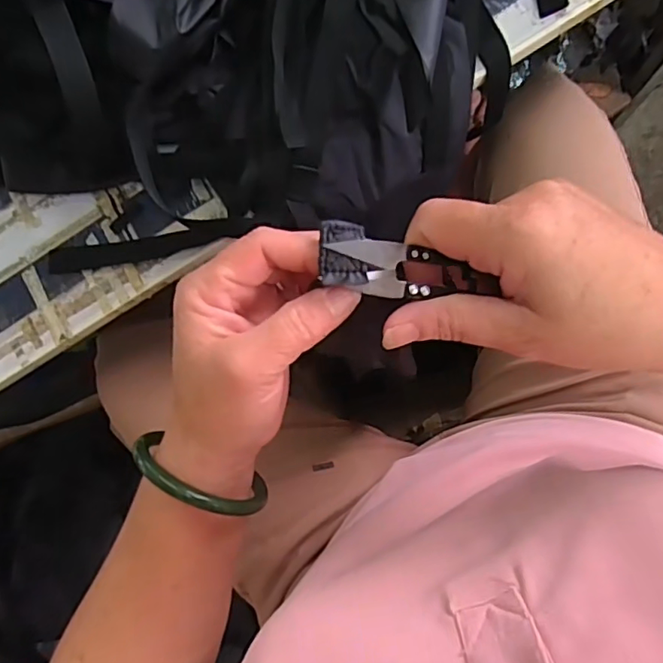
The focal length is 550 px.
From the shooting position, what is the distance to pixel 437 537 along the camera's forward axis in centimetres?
26.9

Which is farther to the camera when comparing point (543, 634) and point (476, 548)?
point (476, 548)

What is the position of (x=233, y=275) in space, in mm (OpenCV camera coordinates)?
(-42, -24, 236)

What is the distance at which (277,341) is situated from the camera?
0.741 feet

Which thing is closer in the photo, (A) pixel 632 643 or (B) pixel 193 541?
(A) pixel 632 643

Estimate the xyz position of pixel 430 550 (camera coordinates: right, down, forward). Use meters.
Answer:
(0.047, 0.104, 0.260)

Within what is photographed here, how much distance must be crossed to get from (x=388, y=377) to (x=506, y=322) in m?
0.627

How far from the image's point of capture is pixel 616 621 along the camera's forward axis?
0.188 m

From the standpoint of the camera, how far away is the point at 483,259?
0.213 metres

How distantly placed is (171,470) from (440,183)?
0.324 meters

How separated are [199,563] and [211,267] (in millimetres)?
151

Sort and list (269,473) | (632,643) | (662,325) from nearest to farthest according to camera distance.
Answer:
(632,643), (662,325), (269,473)

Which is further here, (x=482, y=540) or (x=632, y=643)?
(x=482, y=540)

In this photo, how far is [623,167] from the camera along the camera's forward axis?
49.4 centimetres

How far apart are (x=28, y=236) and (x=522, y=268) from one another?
1.458 ft

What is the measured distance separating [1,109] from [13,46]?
5.4cm

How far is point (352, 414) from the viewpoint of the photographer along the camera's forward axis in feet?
2.798

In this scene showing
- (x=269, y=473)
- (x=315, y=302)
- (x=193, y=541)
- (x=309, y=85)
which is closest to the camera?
(x=315, y=302)

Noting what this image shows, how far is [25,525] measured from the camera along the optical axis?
2.451ft

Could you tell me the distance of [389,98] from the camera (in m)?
0.412

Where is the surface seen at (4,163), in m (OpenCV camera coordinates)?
(-0.278, -0.143, 0.468)

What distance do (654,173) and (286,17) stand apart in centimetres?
106.1

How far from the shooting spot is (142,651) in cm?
27.3
